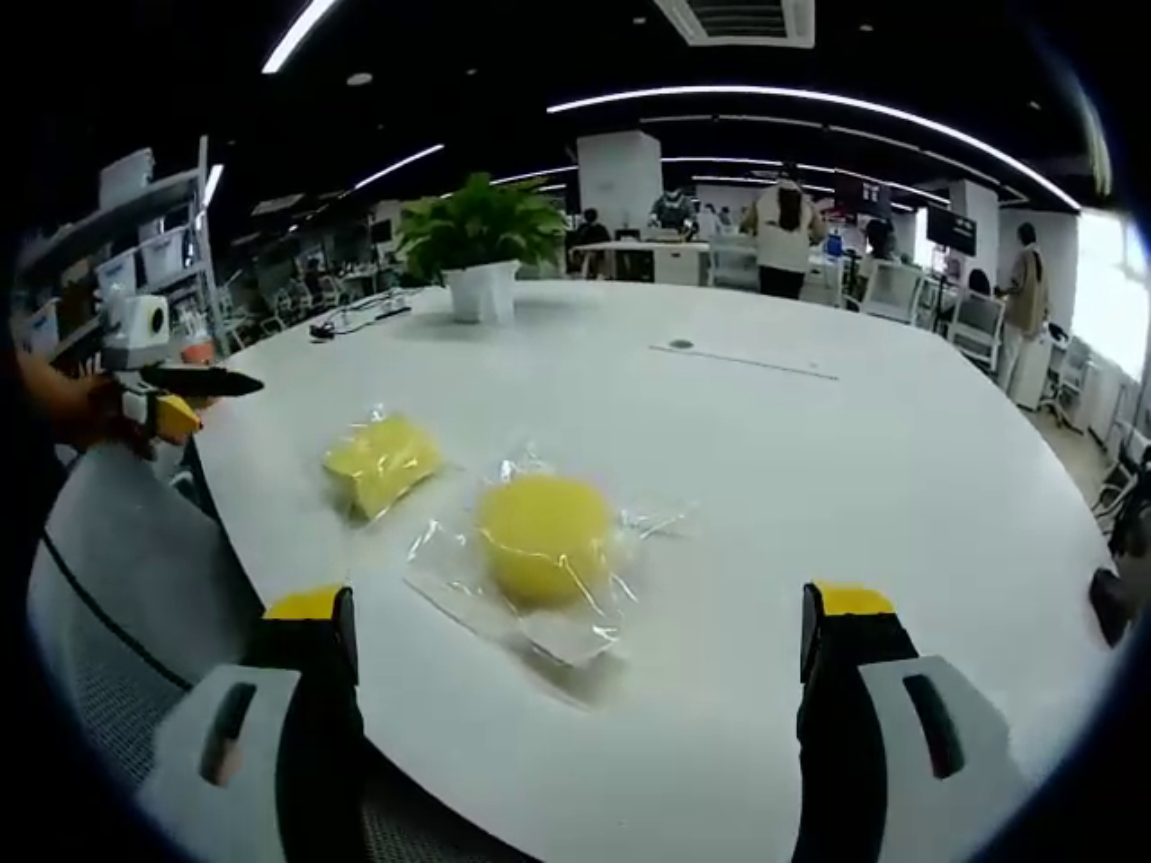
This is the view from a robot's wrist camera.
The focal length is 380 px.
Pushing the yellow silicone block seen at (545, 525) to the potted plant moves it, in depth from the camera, farther
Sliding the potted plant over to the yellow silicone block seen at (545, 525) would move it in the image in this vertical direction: down.
